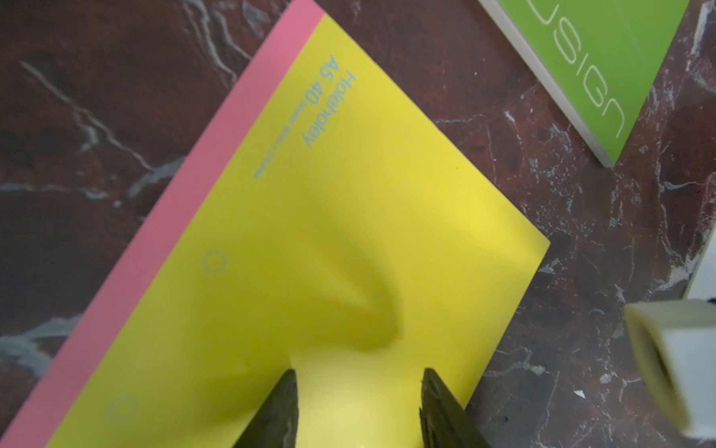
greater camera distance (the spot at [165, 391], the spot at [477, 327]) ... spot at [477, 327]
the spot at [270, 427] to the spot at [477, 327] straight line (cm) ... 10.3
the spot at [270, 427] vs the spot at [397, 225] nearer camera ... spot at [270, 427]
